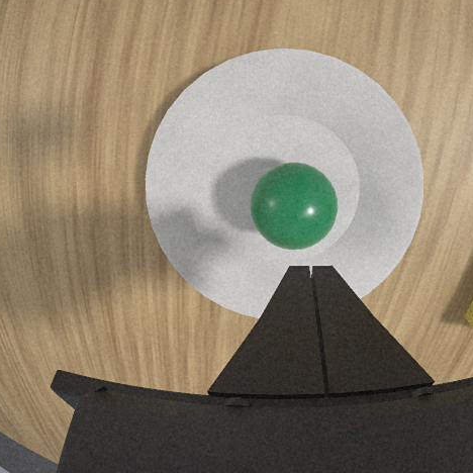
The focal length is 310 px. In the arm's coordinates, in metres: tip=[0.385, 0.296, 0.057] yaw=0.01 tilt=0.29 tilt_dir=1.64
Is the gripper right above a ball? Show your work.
Ball: at (293, 205)
Where the gripper would land: (303, 235)
Offset right in the image: about -0.004 m
Offset up in the image: about 0.014 m
Image right, in the arm's axes = (cos(yaw), sin(yaw)) = (cos(0.01), sin(0.01)) = (1.000, 0.010)
Image up, in the arm's axes = (-sin(yaw), cos(yaw)) = (-0.010, 1.000)
Move = offset right * image right + offset up * image up = -0.004 * (1.000, 0.010) + 0.014 * (-0.010, 1.000) = (-0.004, 0.014) m
New position = tip + move = (0.385, 0.296) + (-0.004, 0.014) = (0.381, 0.310) m
Length of the move = sqrt((-0.004)^2 + 0.014^2) = 0.015 m
Lined up (within 0.02 m)? 0.015 < 0.02, so yes
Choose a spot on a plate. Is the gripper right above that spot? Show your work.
Plate: at (267, 131)
Where the gripper would land: (303, 235)
Offset right in the image: about -0.018 m
Offset up in the image: about 0.044 m
Image right, in the arm's axes = (cos(yaw), sin(yaw)) = (cos(0.01), sin(0.01)) = (1.000, 0.010)
Image up, in the arm's axes = (-sin(yaw), cos(yaw)) = (-0.010, 1.000)
Move = offset right * image right + offset up * image up = -0.018 * (1.000, 0.010) + 0.044 * (-0.010, 1.000) = (-0.018, 0.044) m
New position = tip + move = (0.385, 0.296) + (-0.018, 0.044) = (0.367, 0.340) m
Length of the move = sqrt((-0.018)^2 + 0.044^2) = 0.048 m
Lined up (within 0.02 m)? 0.048 >= 0.02, so no
